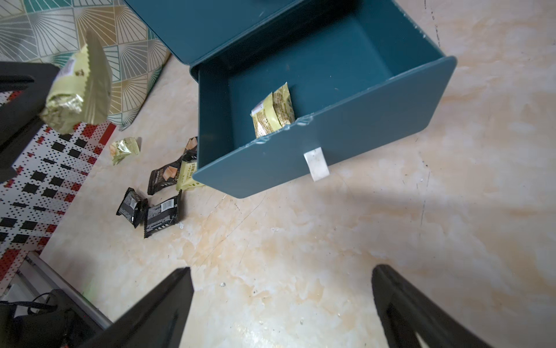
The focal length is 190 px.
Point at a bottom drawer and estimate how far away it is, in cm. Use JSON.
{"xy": [365, 73], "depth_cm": 20.2}
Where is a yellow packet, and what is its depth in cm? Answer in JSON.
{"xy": [78, 99], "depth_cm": 12.1}
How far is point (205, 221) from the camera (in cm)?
31.0
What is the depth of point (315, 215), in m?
0.247
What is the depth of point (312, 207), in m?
0.251
